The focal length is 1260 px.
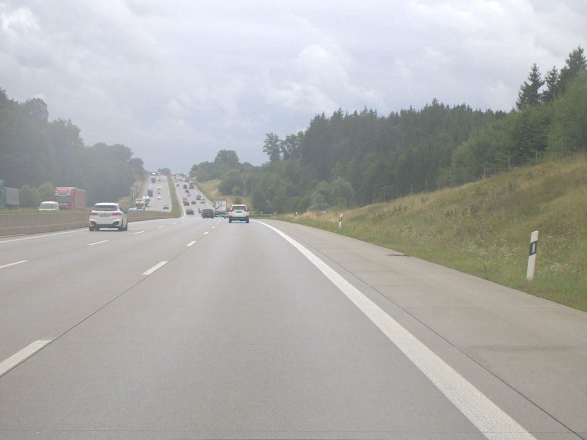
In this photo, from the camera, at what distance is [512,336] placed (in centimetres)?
1462

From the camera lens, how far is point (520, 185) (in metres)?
62.5

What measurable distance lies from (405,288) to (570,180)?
3536cm

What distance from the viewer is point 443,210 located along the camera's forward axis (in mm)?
71717

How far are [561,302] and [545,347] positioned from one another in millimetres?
6064

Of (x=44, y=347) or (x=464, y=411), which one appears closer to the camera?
(x=464, y=411)

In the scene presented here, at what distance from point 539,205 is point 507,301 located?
1205 inches

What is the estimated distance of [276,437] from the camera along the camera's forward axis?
8.14 m

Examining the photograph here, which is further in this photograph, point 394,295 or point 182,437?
point 394,295

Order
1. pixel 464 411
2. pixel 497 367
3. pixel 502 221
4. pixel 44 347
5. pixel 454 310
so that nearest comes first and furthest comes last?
pixel 464 411 → pixel 497 367 → pixel 44 347 → pixel 454 310 → pixel 502 221

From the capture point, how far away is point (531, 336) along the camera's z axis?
14627mm

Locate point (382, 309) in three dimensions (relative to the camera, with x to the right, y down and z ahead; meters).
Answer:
(1.27, 1.27, 18.00)

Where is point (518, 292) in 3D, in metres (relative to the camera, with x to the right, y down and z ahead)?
(3.84, 1.24, 21.52)

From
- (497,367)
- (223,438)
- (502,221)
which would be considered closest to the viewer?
(223,438)

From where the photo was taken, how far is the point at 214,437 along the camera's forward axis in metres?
8.24

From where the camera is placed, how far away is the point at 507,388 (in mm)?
10375

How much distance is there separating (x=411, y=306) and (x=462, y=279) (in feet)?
22.0

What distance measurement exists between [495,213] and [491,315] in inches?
1550

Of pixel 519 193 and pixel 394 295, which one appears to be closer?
pixel 394 295

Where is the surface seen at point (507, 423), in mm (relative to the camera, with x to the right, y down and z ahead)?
(1506, 1424, 8867)

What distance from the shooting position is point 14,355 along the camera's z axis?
12.2 m

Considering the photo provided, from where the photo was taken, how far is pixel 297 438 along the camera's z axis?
8.21 m

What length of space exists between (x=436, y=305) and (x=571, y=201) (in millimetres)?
31500
